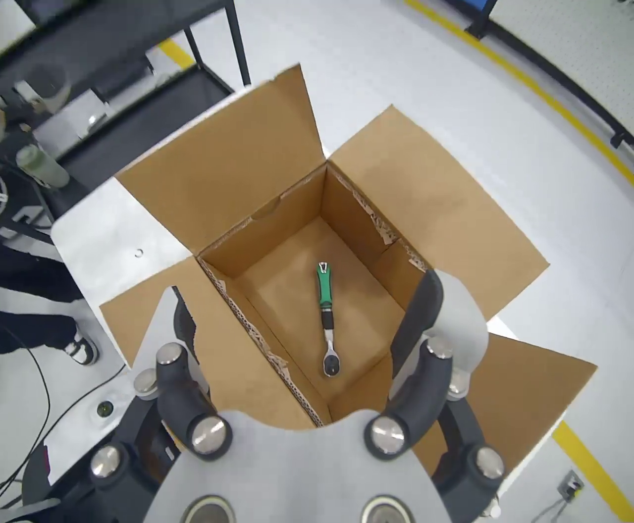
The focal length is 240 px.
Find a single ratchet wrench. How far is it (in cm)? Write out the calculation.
Location: (325, 317)
Opposite edges: (324, 262), (332, 377)
Apparent size = sqrt((332 - 324)^2 + (377 - 262)^2) = 115 px
Actual size ≈ 19.3 cm
Depth = focal length * actual size / apparent size = 240 * 19.3 / 115 = 40.3 cm
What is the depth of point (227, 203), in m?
0.306
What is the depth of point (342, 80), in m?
1.380
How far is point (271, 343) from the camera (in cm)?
35.1
